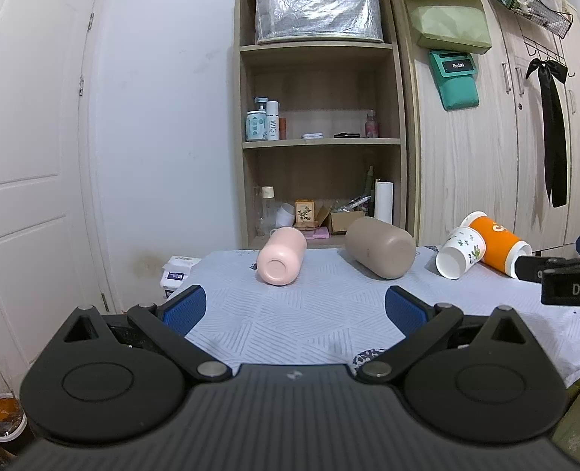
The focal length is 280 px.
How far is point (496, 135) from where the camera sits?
0.647 m

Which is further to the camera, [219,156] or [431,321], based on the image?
[219,156]

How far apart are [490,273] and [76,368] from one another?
49.9cm

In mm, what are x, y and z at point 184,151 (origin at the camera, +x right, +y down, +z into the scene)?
(-449, -354, 1102)

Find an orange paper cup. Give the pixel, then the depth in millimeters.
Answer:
[499, 246], 361 millimeters

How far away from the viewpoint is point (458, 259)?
1.179 feet

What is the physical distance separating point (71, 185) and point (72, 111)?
346 mm

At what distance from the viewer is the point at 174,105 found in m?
1.048

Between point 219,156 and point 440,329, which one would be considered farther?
point 219,156

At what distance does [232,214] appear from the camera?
1164 mm

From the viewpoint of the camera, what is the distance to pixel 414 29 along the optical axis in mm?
547

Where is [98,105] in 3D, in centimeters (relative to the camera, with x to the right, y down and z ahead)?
(-94.6, -62.4, 102.9)

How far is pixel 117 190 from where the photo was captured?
115.1 cm

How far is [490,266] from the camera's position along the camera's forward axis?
15.51 inches

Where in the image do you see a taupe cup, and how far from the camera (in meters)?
(381, 252), 0.376 meters

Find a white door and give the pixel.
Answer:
(34,160)

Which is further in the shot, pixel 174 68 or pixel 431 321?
pixel 174 68

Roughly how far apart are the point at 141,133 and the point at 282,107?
65.1 cm

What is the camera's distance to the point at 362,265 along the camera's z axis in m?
0.455

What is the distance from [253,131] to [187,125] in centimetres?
47.6

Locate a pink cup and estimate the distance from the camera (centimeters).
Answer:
(282, 255), 37.5 centimeters
